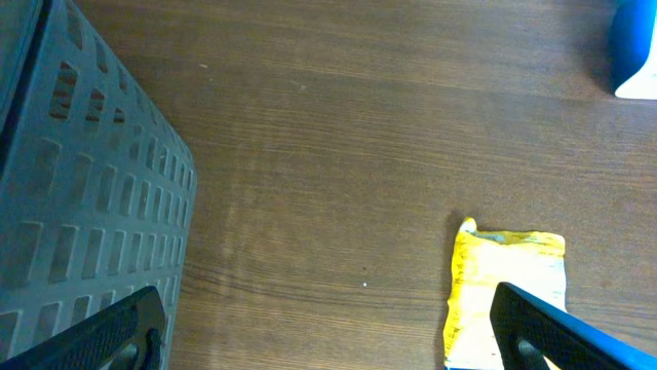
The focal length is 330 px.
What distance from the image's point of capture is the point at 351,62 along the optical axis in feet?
1.372

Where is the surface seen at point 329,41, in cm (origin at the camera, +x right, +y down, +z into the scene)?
(0.0, -18.4, 42.4)

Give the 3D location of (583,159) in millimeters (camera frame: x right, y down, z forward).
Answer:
(301, -31, 390)

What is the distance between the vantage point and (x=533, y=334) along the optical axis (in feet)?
0.251

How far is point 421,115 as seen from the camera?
1.321 ft

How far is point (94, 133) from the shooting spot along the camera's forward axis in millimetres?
187

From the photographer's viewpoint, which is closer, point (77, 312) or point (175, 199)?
point (77, 312)

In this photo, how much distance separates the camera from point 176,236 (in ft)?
1.091

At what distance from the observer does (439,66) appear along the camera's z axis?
416mm

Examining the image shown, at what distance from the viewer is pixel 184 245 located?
0.361 m

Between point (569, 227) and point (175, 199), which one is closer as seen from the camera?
point (175, 199)

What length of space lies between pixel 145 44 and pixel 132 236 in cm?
29.8

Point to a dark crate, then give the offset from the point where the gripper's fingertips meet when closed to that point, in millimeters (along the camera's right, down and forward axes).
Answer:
(83, 195), offset (-134, -28, 86)

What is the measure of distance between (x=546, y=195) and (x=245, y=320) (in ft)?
1.198

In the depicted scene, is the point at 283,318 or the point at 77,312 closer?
the point at 77,312

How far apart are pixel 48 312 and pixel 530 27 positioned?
1.800 ft

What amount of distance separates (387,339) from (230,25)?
423 mm

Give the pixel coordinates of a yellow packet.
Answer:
(478, 295)

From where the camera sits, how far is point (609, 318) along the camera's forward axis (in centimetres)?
35.3
